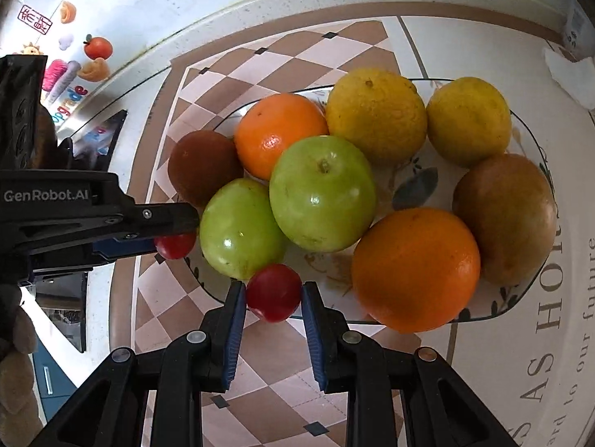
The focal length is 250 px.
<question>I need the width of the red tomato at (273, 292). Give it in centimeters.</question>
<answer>2.8 cm</answer>
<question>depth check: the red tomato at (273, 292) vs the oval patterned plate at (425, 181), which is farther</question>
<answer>the oval patterned plate</answer>
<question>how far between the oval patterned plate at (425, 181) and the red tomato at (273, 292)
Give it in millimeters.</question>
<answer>118 mm</answer>
